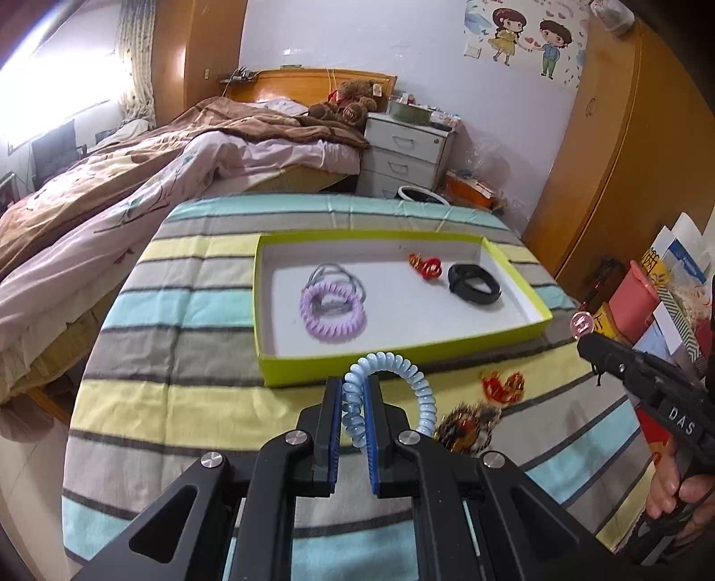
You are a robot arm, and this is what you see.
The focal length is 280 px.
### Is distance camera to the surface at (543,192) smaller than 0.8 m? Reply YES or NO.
NO

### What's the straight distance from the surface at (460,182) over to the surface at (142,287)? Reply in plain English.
The surface at (460,182) and the surface at (142,287) sit about 1.502 m from each other.

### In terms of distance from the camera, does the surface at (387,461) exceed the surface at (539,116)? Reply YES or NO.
NO

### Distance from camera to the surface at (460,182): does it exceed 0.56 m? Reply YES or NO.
YES

